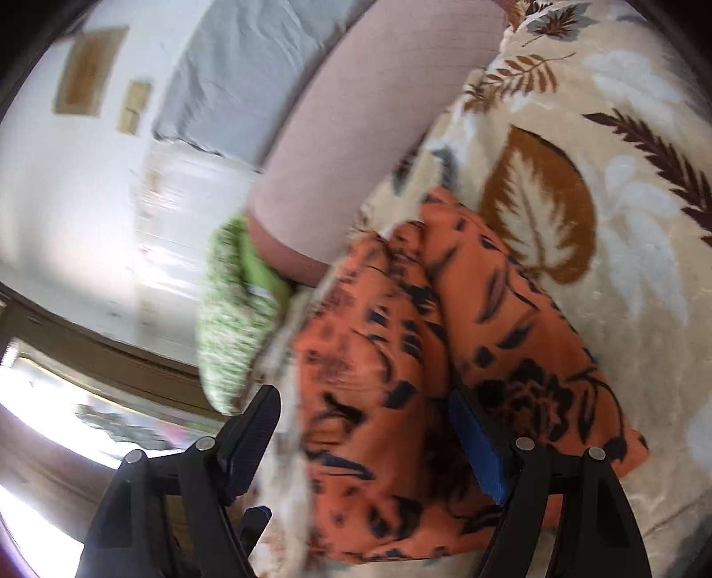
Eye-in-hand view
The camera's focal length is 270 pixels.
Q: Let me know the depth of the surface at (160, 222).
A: About 690 mm.
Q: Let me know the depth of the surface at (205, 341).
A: About 632 mm.
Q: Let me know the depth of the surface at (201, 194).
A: About 659 mm.
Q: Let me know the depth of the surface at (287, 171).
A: About 435 mm.
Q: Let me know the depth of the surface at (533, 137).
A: About 163 mm.
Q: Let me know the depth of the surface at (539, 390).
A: About 101 mm.
